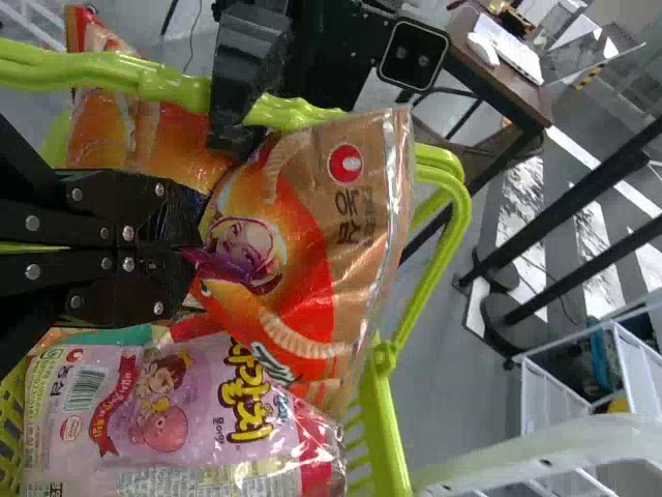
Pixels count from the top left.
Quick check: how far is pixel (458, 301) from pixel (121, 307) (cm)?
194.5 centimeters.
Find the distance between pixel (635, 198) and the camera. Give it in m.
4.530 meters.
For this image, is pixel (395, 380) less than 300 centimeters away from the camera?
Yep.
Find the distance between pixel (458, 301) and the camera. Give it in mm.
1945 millimeters.
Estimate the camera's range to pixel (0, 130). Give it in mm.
91 millimeters.
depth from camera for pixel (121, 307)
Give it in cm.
13.1 centimeters.
